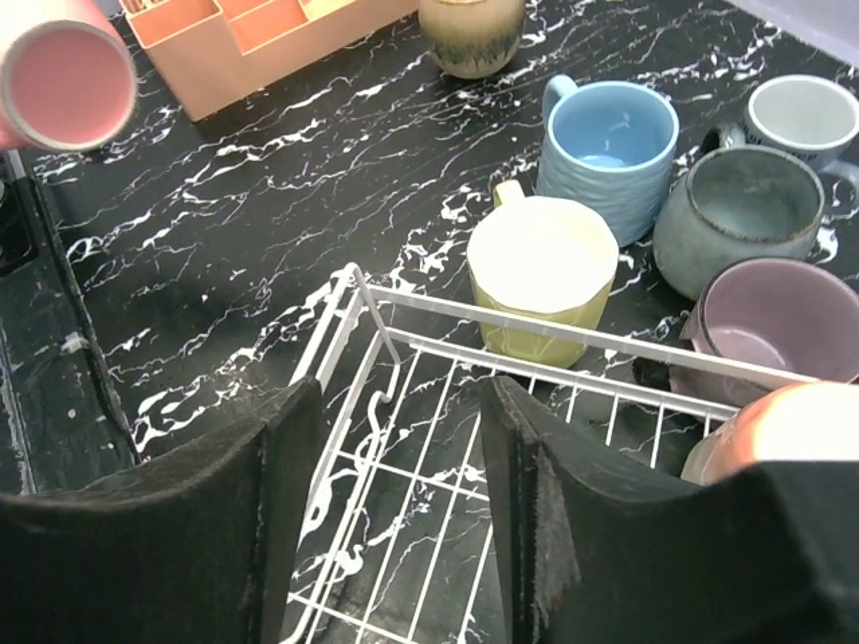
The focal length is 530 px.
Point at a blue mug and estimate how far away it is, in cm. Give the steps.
Pixel: (612, 130)
Edge pixels: (541, 155), (670, 169)
Apparent span = sqrt((670 - 541)^2 + (169 - 155)^2) = 130 px
Real span ≈ 9.0 cm
Distance = focal length * real span / apparent span = 530 * 9.0 / 130 = 36.7 cm
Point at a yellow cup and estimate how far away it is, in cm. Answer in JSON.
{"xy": [544, 254], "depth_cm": 29.6}
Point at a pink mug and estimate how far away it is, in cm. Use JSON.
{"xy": [67, 66], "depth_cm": 21.4}
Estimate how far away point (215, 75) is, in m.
0.543
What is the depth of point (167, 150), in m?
0.554
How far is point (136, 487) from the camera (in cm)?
6.7
